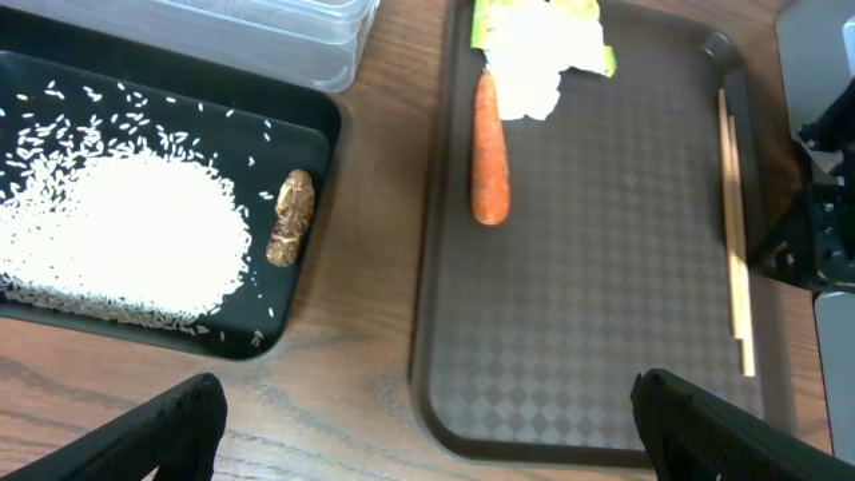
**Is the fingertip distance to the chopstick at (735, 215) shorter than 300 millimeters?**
no

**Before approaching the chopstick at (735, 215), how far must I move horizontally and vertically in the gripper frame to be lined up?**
right 274 millimeters, then down 78 millimeters

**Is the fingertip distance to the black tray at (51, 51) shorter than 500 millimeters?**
yes

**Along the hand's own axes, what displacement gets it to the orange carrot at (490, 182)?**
right 44 millimeters, then down 29 millimeters, then forward 234 millimeters

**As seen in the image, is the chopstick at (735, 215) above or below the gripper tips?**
above

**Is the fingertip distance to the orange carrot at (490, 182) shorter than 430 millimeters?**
yes

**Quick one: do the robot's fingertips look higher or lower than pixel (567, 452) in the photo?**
higher

